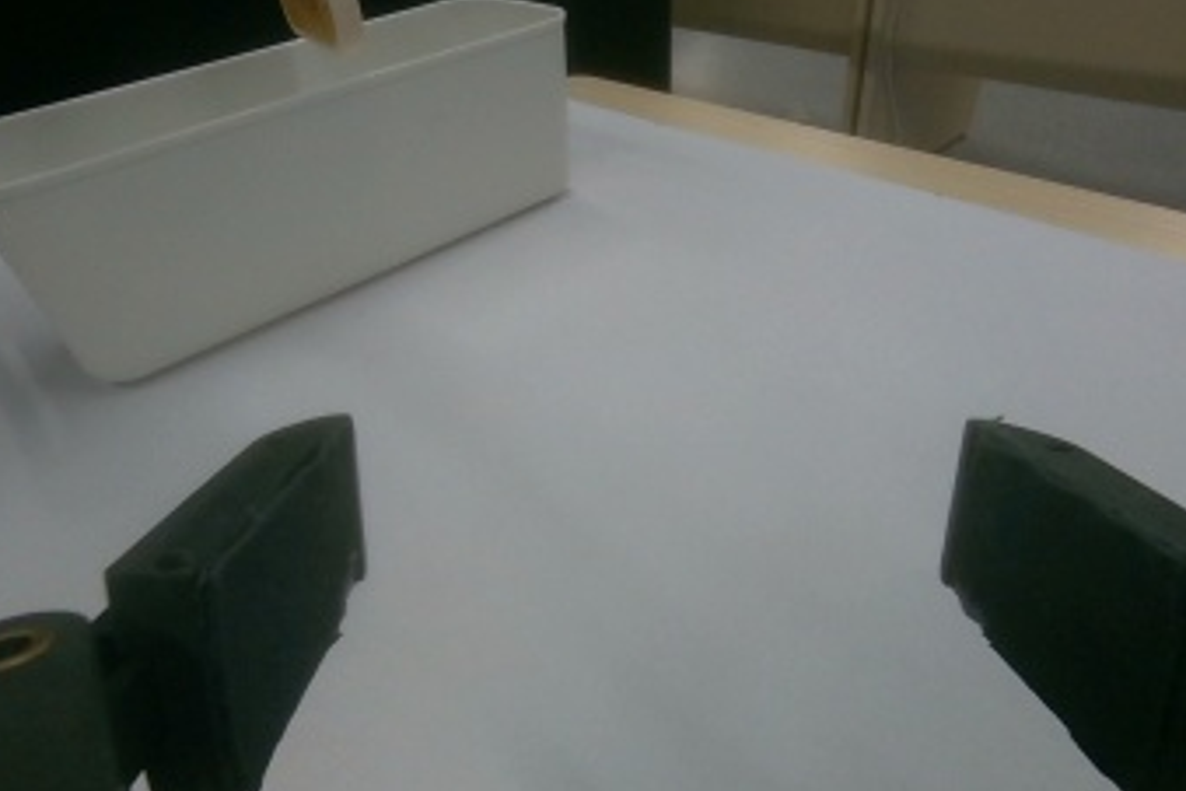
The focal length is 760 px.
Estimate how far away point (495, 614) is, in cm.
22.1
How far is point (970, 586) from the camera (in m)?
0.095
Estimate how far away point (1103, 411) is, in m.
0.262
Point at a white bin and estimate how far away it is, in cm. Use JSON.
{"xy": [194, 197], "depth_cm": 30.3}
